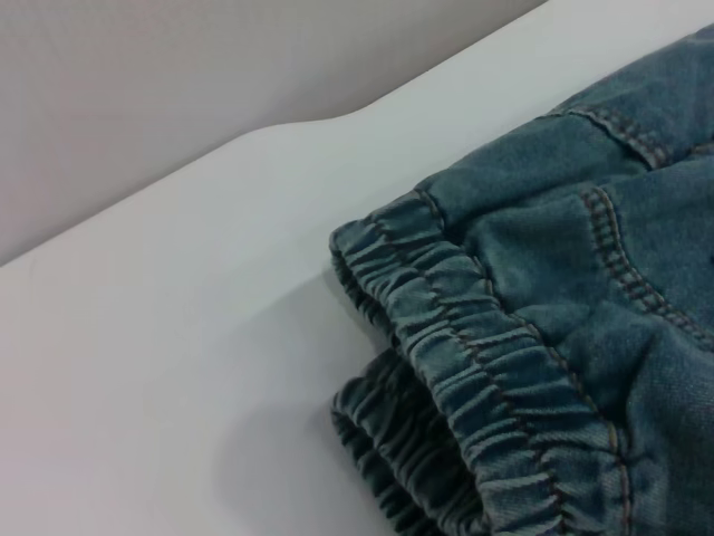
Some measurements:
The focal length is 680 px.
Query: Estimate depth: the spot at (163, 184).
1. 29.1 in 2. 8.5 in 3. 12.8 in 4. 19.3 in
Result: 3
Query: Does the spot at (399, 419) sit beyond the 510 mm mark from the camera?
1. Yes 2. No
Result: 2
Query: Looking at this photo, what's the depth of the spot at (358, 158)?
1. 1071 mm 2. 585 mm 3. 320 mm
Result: 3
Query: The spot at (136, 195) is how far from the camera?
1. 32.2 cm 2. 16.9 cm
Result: 1
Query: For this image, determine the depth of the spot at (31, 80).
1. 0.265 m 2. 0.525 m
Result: 1
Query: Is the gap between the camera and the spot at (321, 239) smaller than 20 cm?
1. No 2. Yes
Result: 1
